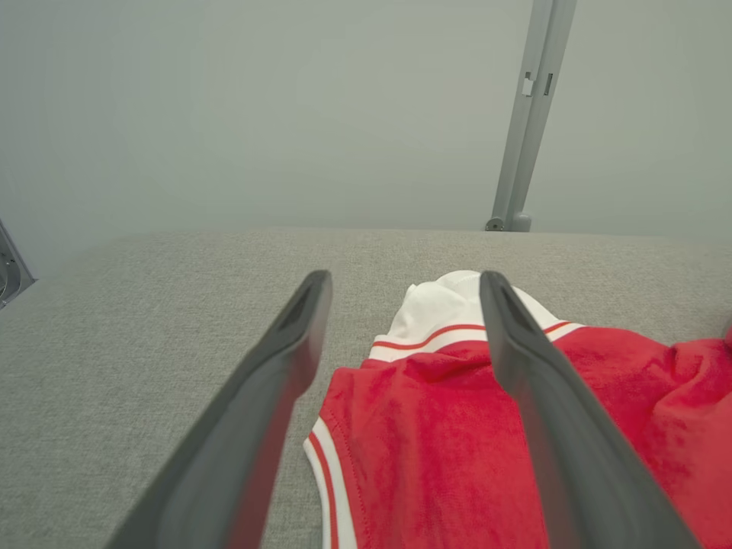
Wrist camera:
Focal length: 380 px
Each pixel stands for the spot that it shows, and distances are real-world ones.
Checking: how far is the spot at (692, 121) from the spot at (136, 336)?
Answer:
approx. 88.9 cm
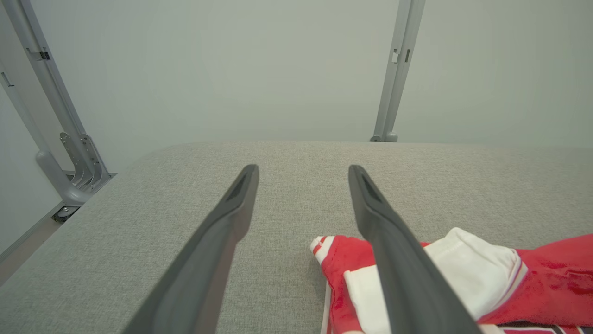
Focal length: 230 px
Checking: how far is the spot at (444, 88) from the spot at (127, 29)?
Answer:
approx. 92.8 cm
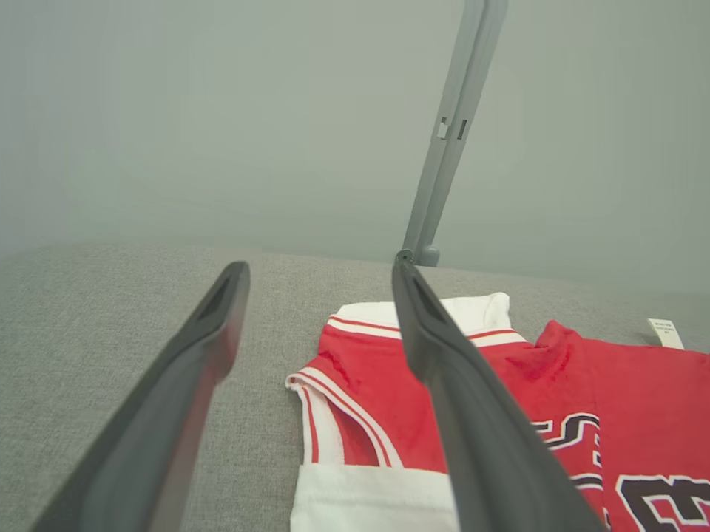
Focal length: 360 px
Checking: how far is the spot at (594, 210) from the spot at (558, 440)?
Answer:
approx. 70.6 cm
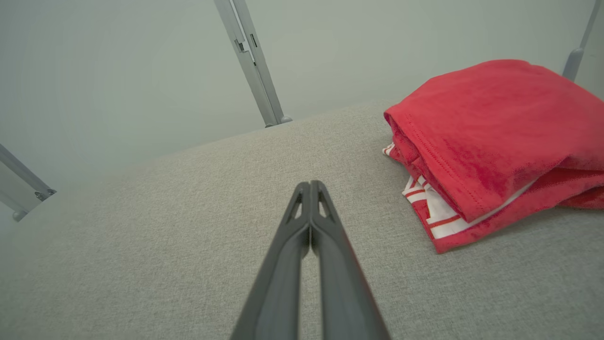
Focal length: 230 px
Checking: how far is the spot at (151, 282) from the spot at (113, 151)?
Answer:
approx. 82.8 cm
